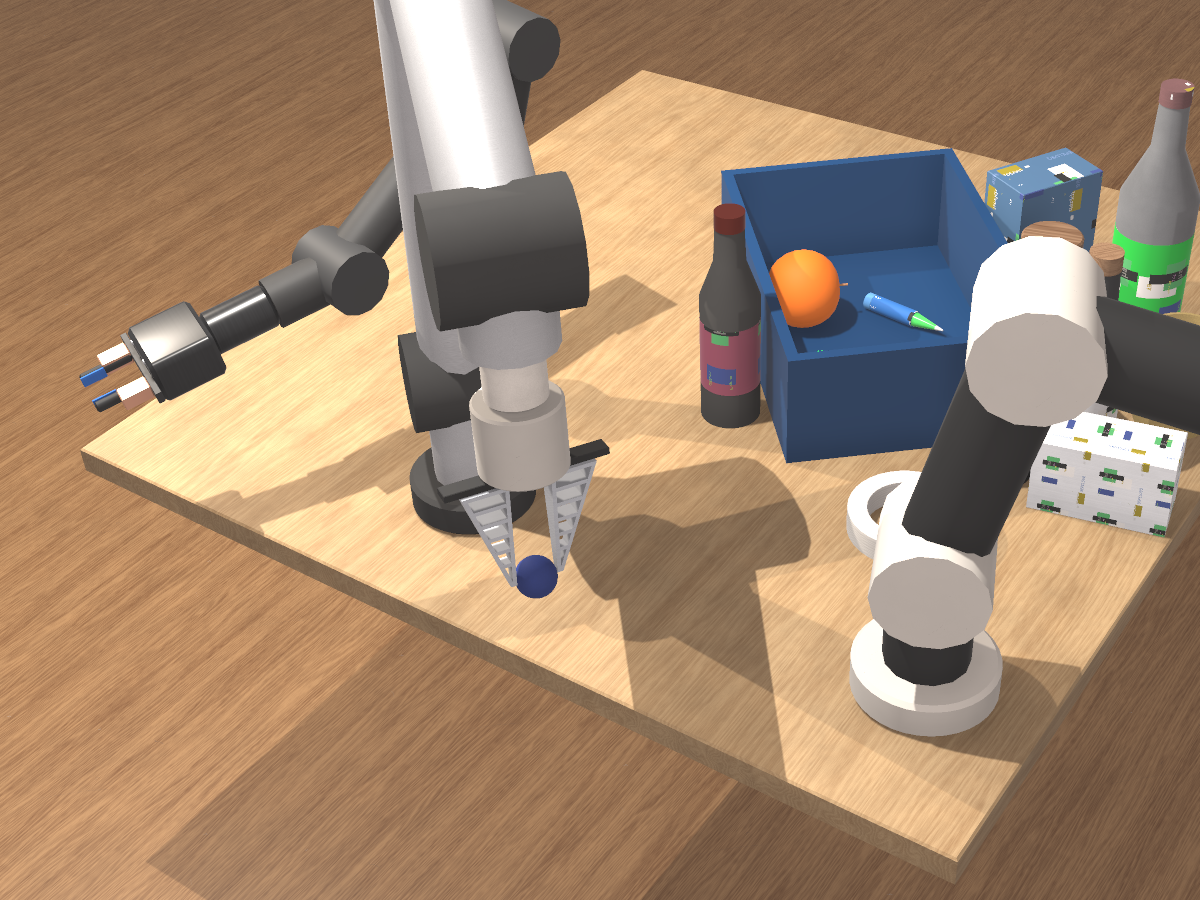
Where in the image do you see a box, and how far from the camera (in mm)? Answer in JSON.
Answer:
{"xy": [1109, 472], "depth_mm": 1559}

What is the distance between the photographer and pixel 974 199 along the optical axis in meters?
1.843

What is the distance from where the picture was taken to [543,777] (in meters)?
2.339

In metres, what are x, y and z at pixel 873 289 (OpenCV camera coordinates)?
(0.304, -0.178, 1.929)

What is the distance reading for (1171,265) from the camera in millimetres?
1707

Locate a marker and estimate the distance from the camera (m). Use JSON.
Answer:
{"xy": [897, 312], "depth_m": 1.864}

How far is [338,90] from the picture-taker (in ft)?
13.383

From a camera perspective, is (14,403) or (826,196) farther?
(14,403)

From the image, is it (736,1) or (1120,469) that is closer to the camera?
(1120,469)

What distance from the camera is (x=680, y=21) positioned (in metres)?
4.295

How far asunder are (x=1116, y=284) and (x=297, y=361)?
0.856 meters

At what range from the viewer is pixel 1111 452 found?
1.554 metres

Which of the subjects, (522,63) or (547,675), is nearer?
(547,675)

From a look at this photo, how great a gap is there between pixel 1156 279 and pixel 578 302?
2.664 feet

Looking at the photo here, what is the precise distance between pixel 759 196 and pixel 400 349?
539 millimetres

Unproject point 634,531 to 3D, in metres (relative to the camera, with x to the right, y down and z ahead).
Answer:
(0.032, 0.076, 1.621)

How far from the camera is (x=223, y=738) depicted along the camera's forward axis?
242.7cm

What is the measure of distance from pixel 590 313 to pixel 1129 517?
63.8cm

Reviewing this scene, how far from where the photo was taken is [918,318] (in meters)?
1.852
